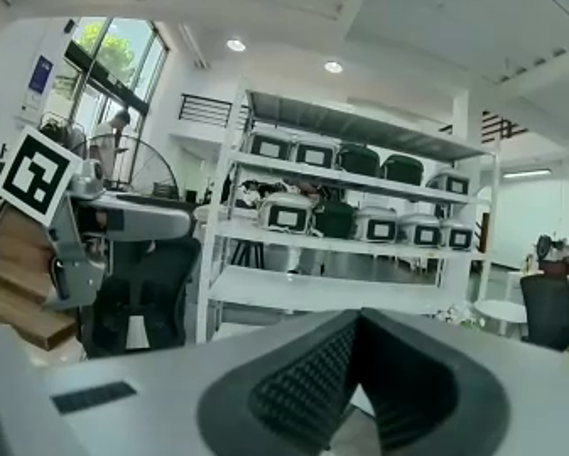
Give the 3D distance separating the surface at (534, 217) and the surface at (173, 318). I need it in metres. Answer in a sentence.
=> It comes to 5.91 meters.
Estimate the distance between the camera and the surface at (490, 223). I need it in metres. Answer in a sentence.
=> It's 1.51 meters away.
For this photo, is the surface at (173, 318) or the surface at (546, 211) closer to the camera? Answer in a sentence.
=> That's the surface at (173, 318).
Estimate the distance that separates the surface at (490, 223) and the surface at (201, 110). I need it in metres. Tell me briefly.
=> Estimated: 7.89 meters.
